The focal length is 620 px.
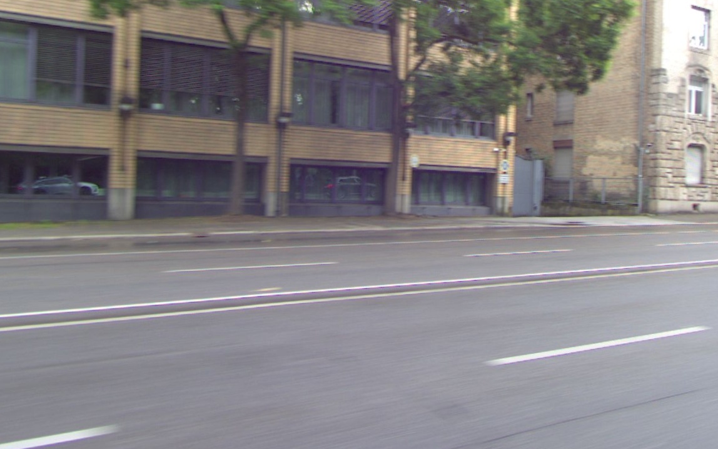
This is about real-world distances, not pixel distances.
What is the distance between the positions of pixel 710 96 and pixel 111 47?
93.1ft

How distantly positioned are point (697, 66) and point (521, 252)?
2374cm

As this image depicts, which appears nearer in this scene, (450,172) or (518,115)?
(450,172)

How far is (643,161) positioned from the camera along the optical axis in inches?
1165

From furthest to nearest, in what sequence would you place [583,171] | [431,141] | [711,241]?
[583,171] → [431,141] → [711,241]

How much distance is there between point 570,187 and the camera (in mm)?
33597

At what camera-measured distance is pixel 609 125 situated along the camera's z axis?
1239 inches

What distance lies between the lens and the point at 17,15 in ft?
69.3

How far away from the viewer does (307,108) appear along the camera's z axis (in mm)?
26161

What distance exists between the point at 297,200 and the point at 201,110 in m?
5.27

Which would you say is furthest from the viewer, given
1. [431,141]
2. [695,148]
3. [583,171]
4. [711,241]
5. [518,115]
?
[518,115]

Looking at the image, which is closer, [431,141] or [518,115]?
[431,141]

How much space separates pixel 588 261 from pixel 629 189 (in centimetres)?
2182

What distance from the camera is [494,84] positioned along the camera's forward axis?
20522 mm

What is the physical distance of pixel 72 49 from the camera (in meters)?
22.1

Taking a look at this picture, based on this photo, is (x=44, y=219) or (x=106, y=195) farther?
(x=106, y=195)

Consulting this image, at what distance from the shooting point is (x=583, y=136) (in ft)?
108

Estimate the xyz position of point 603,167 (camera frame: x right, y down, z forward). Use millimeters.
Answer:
(12978, -2888, 31852)

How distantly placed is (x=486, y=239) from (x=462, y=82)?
811 cm

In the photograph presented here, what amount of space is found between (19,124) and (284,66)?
9758mm

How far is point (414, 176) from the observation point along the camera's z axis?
29.4 metres

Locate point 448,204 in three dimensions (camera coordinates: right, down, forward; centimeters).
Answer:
(440, -96, 2982)

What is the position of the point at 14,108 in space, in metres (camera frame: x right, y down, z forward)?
(-11.60, -3.81, 21.22)
